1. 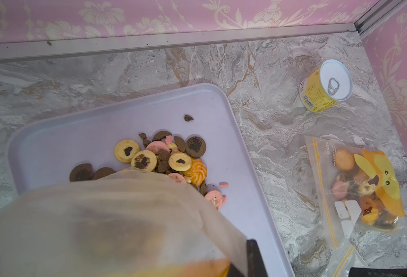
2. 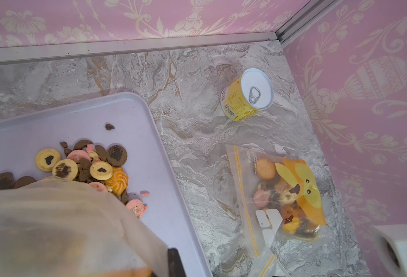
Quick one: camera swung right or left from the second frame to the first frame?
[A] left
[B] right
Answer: [A]
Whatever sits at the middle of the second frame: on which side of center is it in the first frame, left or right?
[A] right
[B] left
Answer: [A]
